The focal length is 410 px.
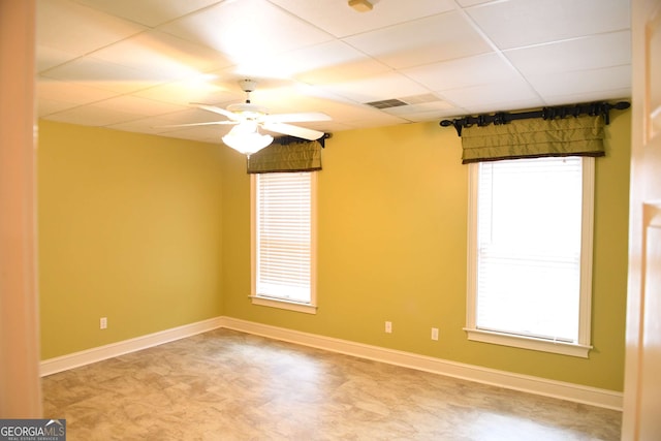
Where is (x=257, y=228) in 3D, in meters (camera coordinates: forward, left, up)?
(5.49, 0.97, -0.11)

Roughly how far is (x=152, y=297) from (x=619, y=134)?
502 cm

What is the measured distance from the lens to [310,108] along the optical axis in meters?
3.65

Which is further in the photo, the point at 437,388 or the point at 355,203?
the point at 355,203

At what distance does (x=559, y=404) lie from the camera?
3.47 m

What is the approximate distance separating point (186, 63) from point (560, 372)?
12.5 ft

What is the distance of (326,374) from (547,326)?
2089 mm

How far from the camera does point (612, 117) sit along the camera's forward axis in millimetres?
3291

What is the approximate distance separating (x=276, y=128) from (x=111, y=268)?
2.70 meters

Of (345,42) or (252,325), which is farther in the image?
(252,325)

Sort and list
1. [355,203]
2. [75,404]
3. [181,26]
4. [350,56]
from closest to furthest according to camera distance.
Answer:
[181,26], [350,56], [75,404], [355,203]

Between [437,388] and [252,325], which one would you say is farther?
[252,325]

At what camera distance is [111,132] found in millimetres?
4555

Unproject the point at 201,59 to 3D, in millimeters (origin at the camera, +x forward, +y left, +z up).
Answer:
(2416, 751, 941)

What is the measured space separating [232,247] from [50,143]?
2.46 meters

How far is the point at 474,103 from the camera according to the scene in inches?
136

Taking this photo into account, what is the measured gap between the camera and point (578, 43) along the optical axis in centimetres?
217

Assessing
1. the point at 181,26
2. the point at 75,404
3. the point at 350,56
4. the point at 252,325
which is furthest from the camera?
the point at 252,325

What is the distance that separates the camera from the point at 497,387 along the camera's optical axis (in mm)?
3789

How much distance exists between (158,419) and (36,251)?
3.17 meters

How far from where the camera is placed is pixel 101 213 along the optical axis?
14.8 ft

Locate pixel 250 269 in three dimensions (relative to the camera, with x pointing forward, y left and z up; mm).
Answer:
(5555, 1074, -652)

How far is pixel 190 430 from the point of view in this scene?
308 cm
